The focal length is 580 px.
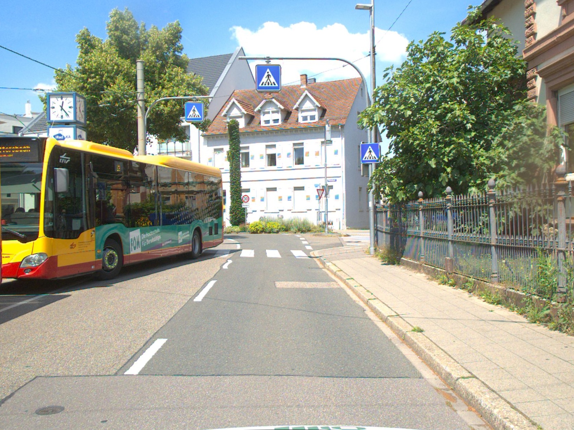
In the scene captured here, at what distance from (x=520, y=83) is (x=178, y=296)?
39.1 feet

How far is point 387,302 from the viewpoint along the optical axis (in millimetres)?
9329

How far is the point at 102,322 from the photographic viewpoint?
805cm

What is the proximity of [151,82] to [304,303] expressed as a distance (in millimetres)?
23537

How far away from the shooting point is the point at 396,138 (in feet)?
44.2

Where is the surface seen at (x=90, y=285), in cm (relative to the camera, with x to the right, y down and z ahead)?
(-416, 142, 1231)

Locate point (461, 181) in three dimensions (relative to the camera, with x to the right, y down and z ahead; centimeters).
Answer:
(394, -72, 1302)

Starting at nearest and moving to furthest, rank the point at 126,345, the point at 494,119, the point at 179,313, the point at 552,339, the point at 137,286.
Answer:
the point at 552,339 < the point at 126,345 < the point at 179,313 < the point at 137,286 < the point at 494,119

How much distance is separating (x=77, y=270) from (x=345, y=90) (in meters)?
43.4

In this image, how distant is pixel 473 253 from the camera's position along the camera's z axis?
9.82 m

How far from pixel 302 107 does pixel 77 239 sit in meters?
39.4

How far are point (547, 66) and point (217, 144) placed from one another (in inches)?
1636

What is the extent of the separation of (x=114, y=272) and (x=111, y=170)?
7.42 feet

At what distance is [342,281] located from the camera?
12989 mm

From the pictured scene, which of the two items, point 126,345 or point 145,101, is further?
point 145,101

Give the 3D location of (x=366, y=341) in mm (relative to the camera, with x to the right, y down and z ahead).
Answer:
(949, 1432, 6893)

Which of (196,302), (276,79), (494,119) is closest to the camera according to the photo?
(196,302)

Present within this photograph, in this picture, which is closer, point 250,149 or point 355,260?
point 355,260

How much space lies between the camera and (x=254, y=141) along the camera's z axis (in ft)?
168

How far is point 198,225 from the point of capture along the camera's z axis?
63.5ft

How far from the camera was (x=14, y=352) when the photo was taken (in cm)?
624

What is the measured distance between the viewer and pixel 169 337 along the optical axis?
6.99 metres

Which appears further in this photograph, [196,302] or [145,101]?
[145,101]
